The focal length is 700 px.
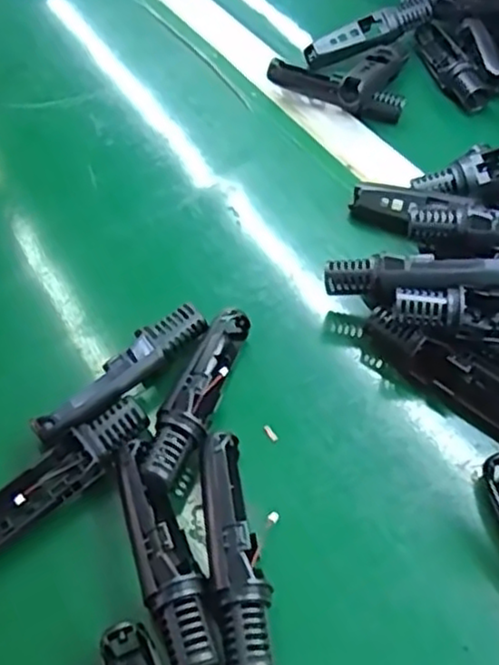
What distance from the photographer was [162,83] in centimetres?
63.3

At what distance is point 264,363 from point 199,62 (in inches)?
12.75

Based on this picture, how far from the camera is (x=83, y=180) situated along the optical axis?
1.855 feet

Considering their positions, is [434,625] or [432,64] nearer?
[434,625]

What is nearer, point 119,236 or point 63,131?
point 119,236

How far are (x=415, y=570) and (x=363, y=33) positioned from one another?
478 mm

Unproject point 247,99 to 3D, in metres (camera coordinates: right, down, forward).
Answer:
(-0.002, -0.208, 0.608)

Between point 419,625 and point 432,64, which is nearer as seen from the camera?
point 419,625

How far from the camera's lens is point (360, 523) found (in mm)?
394

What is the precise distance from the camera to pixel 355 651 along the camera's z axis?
0.362 meters

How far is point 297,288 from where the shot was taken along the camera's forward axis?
18.97 inches

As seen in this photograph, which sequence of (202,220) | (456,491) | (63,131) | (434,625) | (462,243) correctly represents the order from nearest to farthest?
(434,625) → (456,491) → (462,243) → (202,220) → (63,131)

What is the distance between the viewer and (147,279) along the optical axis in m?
0.502

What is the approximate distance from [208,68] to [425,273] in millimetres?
322

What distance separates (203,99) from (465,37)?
0.848 ft

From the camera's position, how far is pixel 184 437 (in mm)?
402

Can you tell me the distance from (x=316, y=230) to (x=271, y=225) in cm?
3.4

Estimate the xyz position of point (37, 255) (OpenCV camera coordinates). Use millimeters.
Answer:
(-161, -59, 525)

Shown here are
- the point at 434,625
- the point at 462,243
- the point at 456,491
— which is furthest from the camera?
the point at 462,243

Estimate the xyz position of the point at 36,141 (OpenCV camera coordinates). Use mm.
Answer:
(-187, -167, 596)

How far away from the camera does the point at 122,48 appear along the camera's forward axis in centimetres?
69.4

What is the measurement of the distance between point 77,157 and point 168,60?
14.7cm

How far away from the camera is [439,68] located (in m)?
0.625
